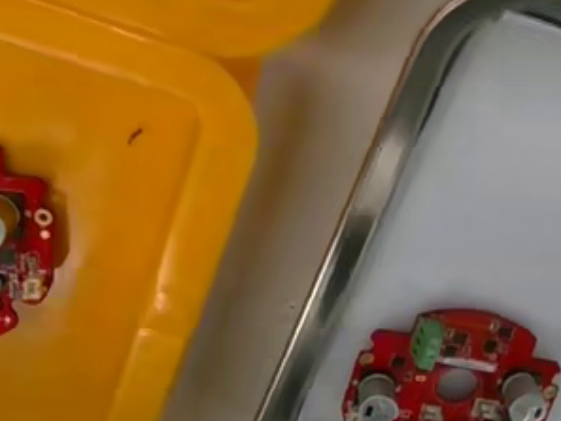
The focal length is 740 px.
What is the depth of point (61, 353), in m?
0.308
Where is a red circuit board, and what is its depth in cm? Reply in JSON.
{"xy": [448, 397], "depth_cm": 32.3}
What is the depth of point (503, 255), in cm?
29.9
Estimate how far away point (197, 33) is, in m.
0.186
